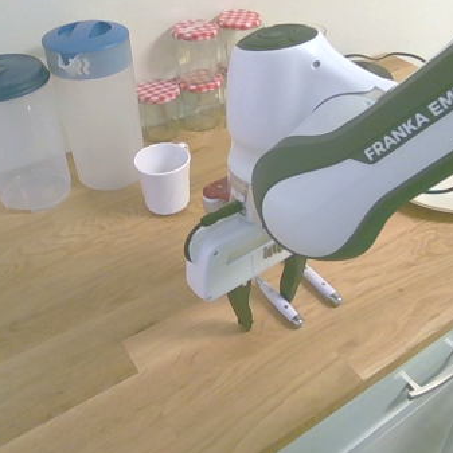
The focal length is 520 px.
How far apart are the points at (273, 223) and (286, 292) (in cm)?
29.7
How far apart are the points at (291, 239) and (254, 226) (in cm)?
14.3
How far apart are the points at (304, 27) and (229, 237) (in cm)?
20.1
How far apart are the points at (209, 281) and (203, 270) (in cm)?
1.6
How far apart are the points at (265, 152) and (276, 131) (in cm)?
2.5
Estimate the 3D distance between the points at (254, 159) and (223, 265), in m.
0.11
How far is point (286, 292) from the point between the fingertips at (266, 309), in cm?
3.4
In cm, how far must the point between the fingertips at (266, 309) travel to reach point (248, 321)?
4.3
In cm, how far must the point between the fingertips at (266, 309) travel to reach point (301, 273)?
6.3
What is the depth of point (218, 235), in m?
0.50
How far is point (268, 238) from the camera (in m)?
0.54
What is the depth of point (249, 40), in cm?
43.0
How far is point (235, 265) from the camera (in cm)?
52.4
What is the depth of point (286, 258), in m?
0.62
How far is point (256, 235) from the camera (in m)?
0.52
